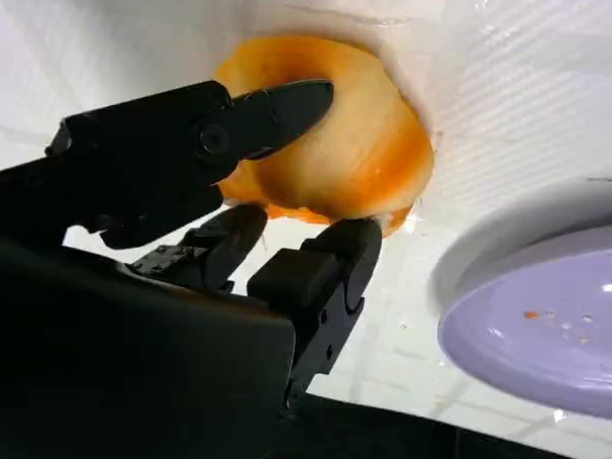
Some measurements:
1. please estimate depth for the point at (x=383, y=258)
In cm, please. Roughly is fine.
About 23 cm.
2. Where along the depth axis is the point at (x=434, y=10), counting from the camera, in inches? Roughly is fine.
About 5 in.
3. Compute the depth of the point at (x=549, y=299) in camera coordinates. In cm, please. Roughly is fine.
About 21 cm.
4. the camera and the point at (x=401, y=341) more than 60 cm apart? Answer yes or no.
No.
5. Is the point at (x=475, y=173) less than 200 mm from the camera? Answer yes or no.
Yes.
